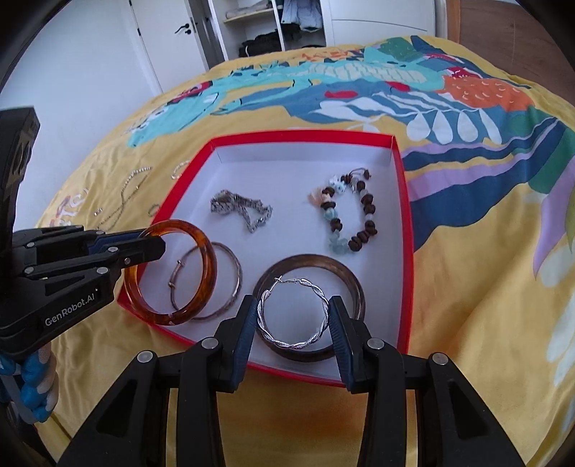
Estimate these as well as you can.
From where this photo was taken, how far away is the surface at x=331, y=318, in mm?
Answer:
The depth is 108 millimeters.
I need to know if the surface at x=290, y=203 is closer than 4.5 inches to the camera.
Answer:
No.
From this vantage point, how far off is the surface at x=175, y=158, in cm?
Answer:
Roughly 30.0 centimeters from the viewpoint.
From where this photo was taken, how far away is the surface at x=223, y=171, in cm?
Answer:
24.6 centimeters.
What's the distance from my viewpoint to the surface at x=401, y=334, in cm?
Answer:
That's 10.3 centimeters.
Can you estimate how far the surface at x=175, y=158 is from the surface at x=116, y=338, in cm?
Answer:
Straight line: 27.6 centimeters.
